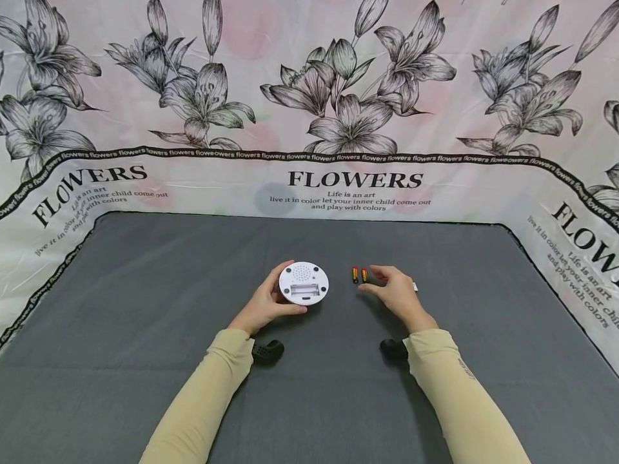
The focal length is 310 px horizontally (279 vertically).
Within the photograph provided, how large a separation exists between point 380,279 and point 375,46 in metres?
0.47

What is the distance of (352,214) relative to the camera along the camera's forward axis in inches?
31.56

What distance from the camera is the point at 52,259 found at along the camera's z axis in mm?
579

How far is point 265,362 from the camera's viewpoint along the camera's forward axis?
1.636 feet

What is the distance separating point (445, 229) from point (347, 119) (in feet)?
1.34

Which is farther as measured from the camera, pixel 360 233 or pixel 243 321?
pixel 360 233

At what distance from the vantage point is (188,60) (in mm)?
529

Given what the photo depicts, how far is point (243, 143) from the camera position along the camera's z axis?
0.65m

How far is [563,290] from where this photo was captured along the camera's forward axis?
0.66m

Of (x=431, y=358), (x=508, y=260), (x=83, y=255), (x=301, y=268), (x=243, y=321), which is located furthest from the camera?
(x=508, y=260)

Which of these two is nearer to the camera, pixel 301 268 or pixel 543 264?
pixel 301 268

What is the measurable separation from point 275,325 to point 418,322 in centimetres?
24.7

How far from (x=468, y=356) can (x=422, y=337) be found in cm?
15.3

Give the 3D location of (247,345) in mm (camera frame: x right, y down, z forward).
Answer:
(-97, 195, 481)

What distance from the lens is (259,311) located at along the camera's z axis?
0.51 metres

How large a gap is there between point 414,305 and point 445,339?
0.08 metres

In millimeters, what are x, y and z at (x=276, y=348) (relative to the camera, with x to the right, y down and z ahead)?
(-54, 210, 505)

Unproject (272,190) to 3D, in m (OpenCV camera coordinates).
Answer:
(-0.089, -0.108, 0.737)

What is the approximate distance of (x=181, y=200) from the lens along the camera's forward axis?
0.75m

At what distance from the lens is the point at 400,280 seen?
559mm

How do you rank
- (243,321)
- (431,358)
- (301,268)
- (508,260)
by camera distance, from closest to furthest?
(431,358)
(243,321)
(301,268)
(508,260)

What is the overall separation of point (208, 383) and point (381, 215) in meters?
0.57
